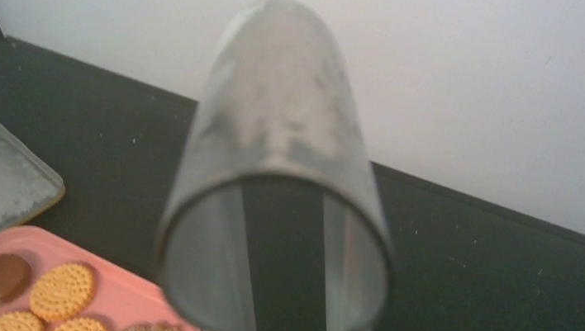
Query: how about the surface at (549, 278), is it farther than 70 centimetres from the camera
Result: no
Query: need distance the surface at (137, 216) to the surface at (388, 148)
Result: approx. 32.5 centimetres
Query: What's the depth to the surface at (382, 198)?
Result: approx. 44.7 centimetres
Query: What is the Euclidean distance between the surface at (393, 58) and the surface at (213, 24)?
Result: approx. 23.1 centimetres
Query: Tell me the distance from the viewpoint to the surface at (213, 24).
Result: approx. 45.8 centimetres
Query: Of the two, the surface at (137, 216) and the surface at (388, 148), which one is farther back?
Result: the surface at (388, 148)
